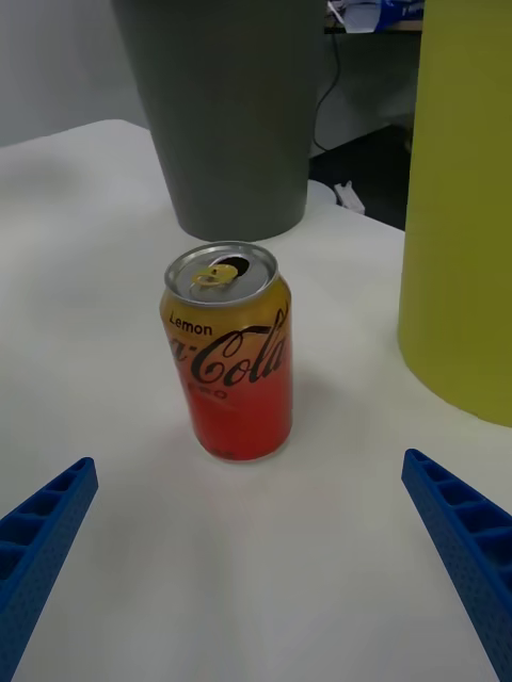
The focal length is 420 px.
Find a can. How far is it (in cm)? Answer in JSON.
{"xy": [228, 353], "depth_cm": 19.3}
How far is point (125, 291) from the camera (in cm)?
41.8
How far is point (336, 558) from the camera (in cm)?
21.7
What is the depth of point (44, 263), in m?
0.47
